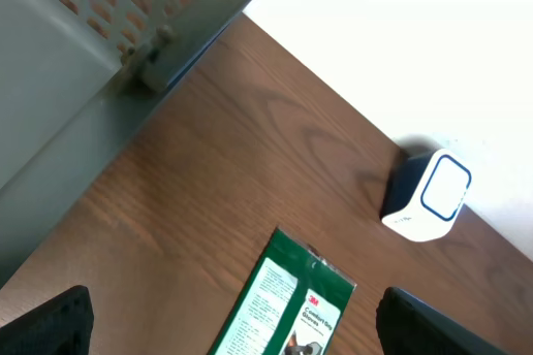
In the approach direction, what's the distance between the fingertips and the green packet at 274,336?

20.4 cm

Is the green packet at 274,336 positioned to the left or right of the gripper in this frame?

right

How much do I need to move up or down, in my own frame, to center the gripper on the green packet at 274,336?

down: 25.9 cm

